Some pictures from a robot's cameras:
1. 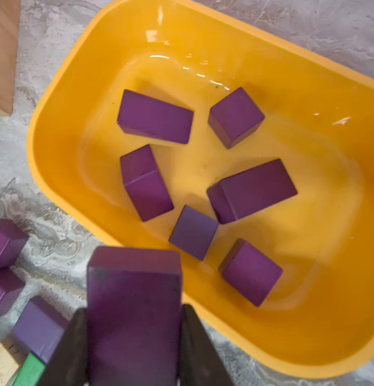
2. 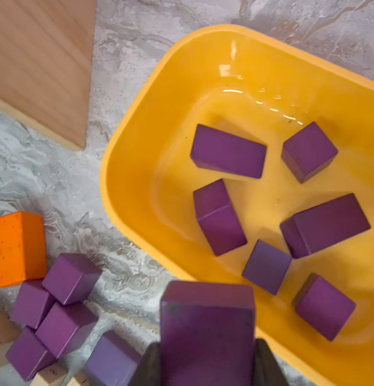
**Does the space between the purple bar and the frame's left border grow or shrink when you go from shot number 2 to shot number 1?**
shrink

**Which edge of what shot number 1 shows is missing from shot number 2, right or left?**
right

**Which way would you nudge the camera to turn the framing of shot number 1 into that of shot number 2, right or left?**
left

